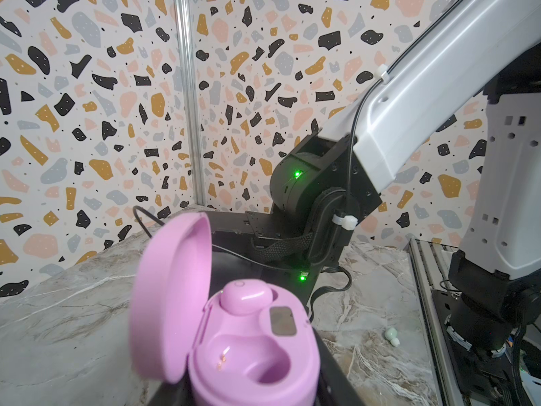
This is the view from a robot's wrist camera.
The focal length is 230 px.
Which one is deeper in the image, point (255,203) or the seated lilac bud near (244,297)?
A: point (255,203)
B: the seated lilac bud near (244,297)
A
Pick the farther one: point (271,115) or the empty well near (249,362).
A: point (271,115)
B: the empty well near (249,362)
A
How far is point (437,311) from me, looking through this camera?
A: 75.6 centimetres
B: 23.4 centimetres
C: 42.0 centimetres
C
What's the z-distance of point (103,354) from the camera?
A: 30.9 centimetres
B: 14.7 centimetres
A
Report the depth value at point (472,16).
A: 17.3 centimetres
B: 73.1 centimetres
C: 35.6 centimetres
A
